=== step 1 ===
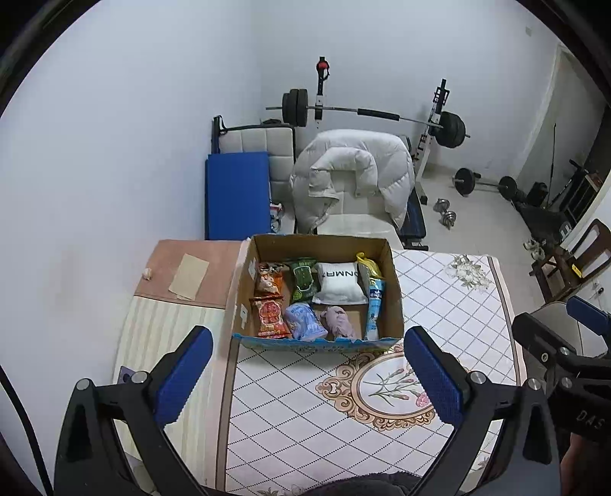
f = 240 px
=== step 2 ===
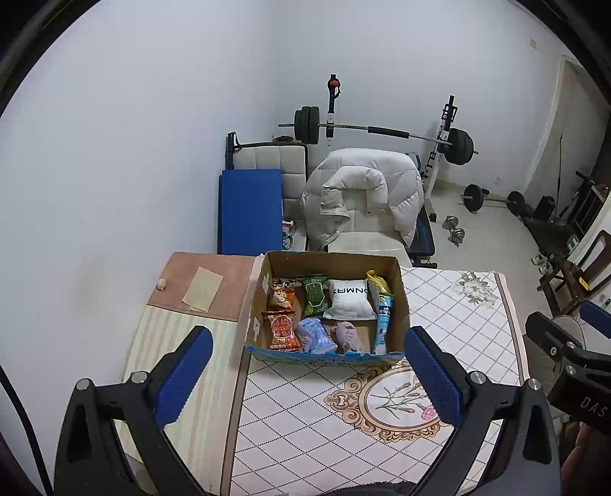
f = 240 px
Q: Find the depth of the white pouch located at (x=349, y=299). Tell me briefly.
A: Close to 55.1 centimeters.
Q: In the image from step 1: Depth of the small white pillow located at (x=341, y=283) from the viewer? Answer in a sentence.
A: It's 53.8 centimeters away.
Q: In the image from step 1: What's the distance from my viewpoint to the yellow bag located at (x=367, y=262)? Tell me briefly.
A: Maybe 57.7 centimeters.
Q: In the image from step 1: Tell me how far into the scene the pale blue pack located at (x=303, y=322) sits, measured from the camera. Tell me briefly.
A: Maybe 50.6 centimeters.
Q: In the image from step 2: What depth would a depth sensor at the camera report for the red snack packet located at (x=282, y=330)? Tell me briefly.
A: Somewhere near 52.4 centimeters.
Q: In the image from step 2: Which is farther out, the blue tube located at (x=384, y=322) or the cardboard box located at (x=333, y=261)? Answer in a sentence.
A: That would be the cardboard box.
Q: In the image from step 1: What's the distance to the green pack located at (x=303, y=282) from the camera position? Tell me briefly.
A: 55.9 centimeters from the camera.
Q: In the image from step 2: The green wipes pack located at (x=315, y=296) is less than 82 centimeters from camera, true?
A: yes
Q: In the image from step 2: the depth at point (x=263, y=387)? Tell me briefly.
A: Estimated at 47.6 centimeters.
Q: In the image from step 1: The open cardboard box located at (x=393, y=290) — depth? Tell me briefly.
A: Estimated at 49.8 centimeters.
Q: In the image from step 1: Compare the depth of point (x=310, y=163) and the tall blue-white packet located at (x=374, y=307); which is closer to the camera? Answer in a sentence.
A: The closer one is the tall blue-white packet located at (x=374, y=307).
